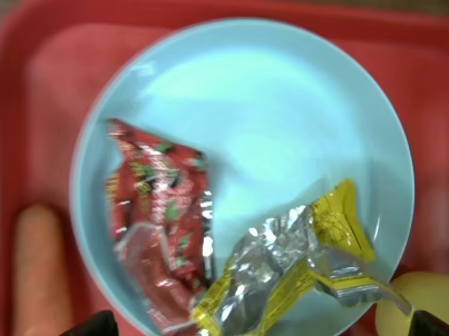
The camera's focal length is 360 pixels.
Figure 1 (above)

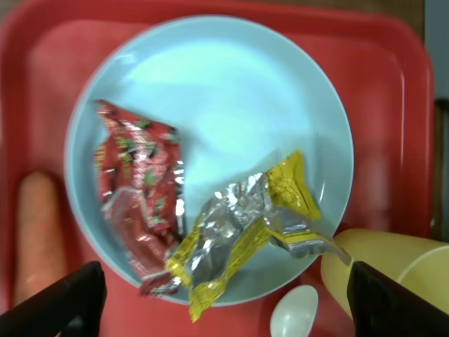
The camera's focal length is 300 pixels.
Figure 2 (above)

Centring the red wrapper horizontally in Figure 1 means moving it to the right.
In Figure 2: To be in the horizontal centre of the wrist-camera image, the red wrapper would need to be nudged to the right.
